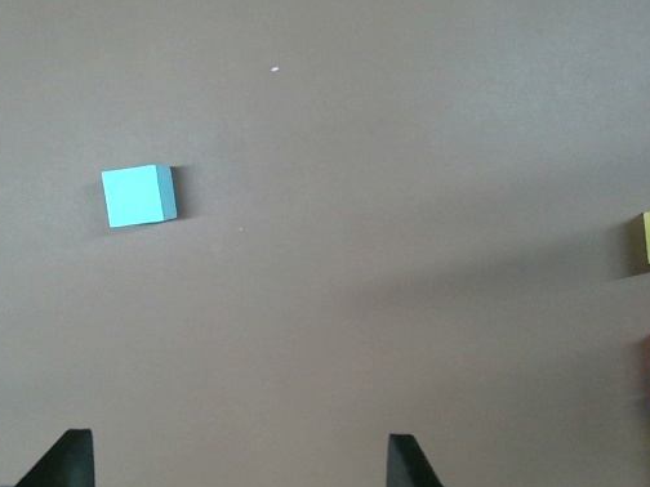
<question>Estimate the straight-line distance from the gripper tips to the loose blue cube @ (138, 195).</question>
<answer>The loose blue cube @ (138, 195) lies roughly 15.9 in from the fingertips.</answer>
